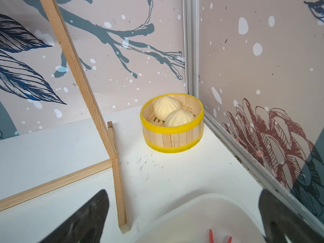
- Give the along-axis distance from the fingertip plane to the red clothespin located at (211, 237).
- Estimated 5.0 cm.
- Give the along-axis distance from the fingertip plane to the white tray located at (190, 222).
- Estimated 5.5 cm.
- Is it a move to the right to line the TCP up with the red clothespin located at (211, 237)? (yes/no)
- Yes.
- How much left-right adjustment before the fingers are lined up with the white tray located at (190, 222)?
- Looks like 1.0 cm to the right.
